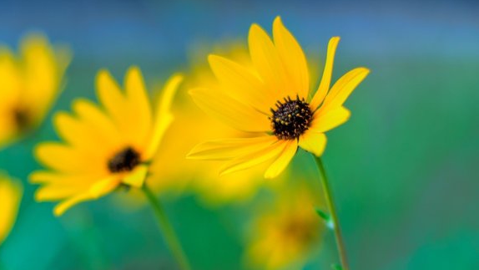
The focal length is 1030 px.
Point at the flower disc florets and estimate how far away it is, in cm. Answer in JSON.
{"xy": [290, 118], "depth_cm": 31.4}
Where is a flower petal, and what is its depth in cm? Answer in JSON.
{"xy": [229, 148], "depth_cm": 30.5}
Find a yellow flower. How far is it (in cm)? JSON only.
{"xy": [273, 104], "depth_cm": 32.3}
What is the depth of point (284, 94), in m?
0.322
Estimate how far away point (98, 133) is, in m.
0.381
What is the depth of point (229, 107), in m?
0.313
